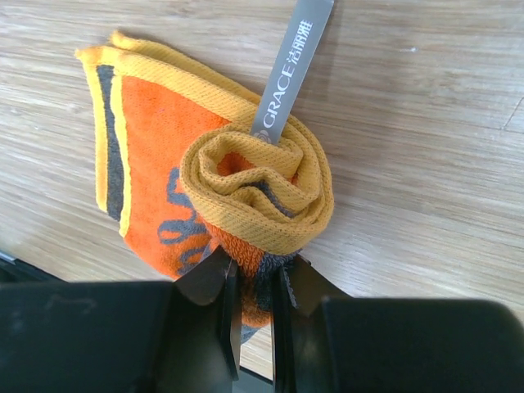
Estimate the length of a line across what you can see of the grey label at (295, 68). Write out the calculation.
Real span ~ 1.2 cm
Edges: (275, 61), (306, 73)
Apparent span = sqrt((306 - 275)**2 + (73 - 61)**2) = 33 px
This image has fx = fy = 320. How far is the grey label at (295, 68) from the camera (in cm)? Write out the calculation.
Depth = focal length * real span / apparent span = 320 * 1.2 / 33 = 11.6 cm
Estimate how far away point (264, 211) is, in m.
0.106
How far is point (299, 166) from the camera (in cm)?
12.2
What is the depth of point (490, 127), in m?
0.109
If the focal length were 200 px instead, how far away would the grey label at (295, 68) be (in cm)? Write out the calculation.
Depth = focal length * real span / apparent span = 200 * 1.2 / 33 = 7.3 cm
